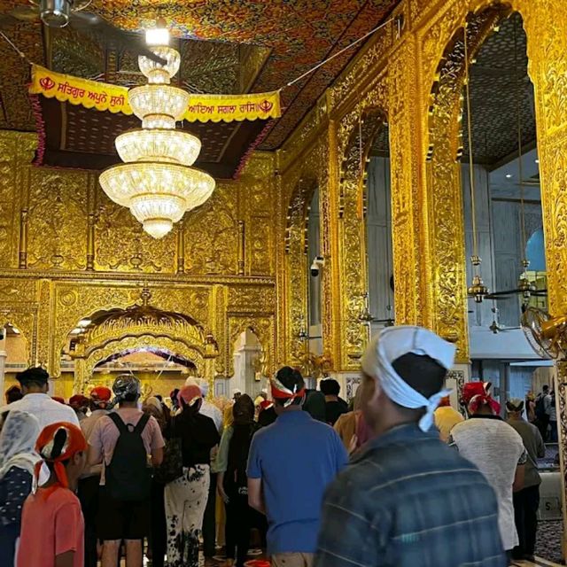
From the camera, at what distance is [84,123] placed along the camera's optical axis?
9.98 metres

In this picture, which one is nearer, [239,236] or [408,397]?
[408,397]

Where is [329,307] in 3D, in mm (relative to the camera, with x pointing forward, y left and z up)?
(10367, -639, -341)

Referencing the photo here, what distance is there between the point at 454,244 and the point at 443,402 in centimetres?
228

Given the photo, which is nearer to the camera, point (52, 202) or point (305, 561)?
point (305, 561)

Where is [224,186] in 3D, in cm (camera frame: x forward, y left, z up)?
(1345, 107, 176)

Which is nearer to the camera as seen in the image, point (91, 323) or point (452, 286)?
point (452, 286)

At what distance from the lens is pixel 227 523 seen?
21.0ft

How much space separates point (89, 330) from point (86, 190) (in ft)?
8.08

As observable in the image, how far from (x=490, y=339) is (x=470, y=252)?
1.97 meters

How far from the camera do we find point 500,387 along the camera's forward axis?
50.9 feet

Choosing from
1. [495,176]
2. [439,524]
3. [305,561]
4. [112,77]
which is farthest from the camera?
[495,176]

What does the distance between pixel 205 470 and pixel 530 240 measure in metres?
11.8

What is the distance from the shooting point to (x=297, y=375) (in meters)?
3.41

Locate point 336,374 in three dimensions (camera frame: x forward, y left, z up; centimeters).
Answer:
(998, -71, -122)

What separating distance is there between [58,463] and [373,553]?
1.76 meters

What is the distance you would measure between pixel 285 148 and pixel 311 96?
7.41 ft

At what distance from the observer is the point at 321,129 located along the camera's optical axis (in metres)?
11.0

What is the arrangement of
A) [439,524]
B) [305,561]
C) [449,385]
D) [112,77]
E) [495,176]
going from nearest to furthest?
[439,524] < [305,561] < [449,385] < [112,77] < [495,176]

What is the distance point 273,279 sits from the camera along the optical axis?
13406 millimetres

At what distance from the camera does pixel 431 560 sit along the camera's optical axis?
1.47 meters

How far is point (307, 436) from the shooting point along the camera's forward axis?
323cm

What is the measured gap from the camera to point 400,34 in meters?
8.19
